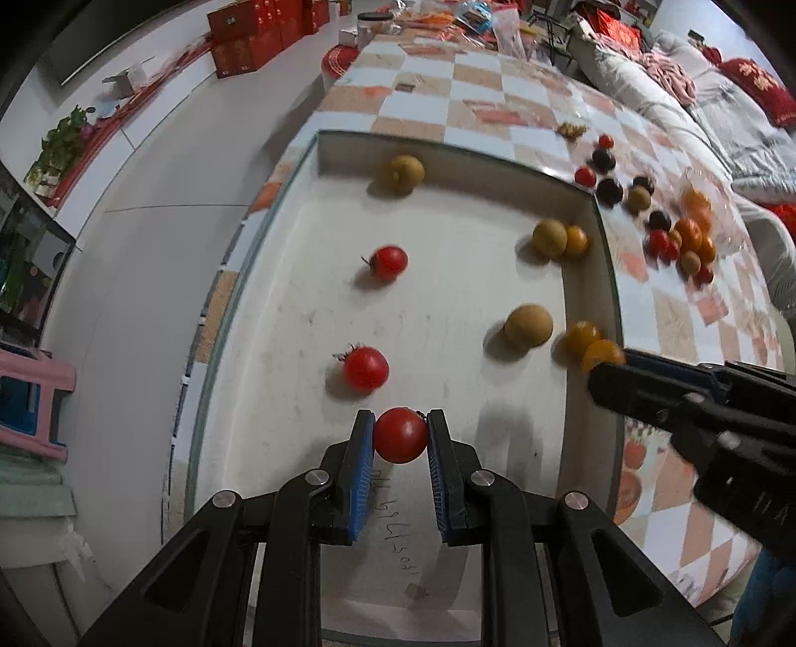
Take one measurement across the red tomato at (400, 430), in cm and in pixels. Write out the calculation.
Real size ≈ 2.2 cm
Edges: (400, 407), (400, 464)
Apparent size = 464 - 407 = 57 px
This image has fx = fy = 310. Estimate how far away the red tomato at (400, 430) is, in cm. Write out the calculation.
Depth = focal length * real size / apparent size = 310 * 2.2 / 57 = 12.0 cm
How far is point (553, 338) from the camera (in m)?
0.174
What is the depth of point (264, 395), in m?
0.153
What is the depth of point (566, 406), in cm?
16.1
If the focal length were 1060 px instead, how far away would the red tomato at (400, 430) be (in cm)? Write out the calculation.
Depth = focal length * real size / apparent size = 1060 * 2.2 / 57 = 40.9 cm
